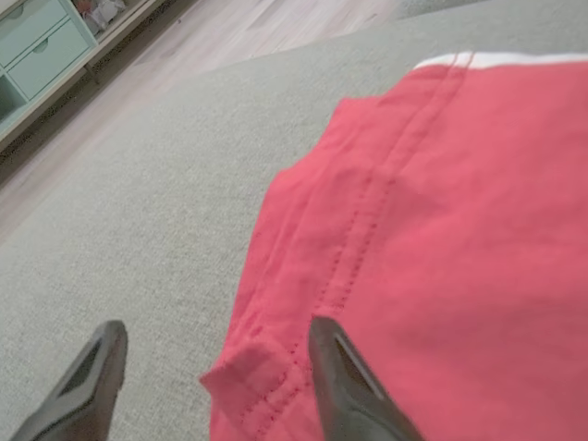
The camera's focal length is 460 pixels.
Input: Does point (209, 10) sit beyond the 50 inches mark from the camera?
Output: Yes.
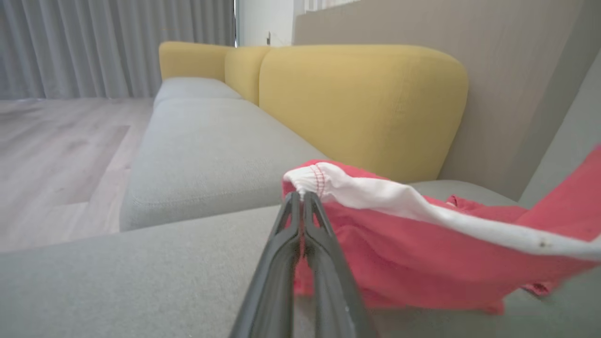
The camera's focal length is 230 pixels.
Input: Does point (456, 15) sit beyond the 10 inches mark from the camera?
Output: Yes.
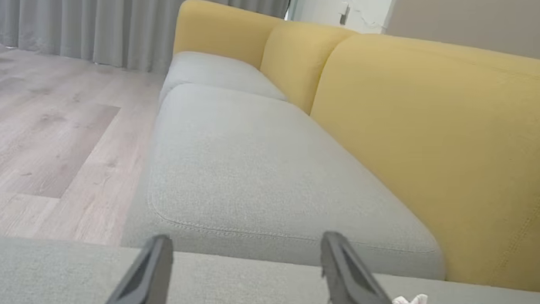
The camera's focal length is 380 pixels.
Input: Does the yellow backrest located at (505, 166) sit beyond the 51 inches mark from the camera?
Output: No.
